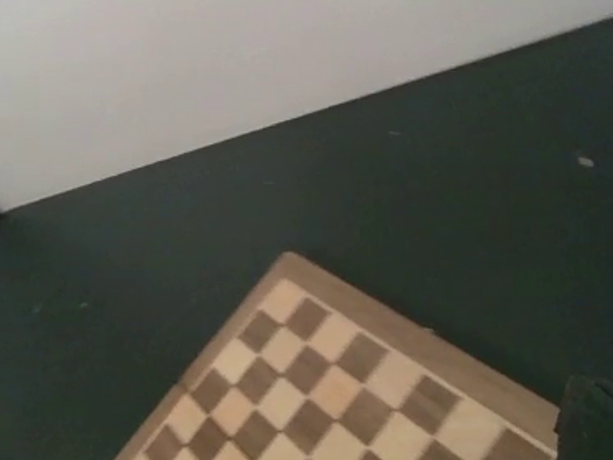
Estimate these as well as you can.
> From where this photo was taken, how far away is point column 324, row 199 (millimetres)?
I'd estimate 612 millimetres.
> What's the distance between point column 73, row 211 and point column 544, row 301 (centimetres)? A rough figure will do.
roughly 63 centimetres
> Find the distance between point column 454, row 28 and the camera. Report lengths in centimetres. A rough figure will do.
Roughly 62 centimetres from the viewpoint.
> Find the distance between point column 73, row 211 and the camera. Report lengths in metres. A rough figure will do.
The depth is 0.85 metres.
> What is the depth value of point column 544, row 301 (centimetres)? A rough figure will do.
It's 45 centimetres away.
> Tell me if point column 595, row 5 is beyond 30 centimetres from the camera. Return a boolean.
True
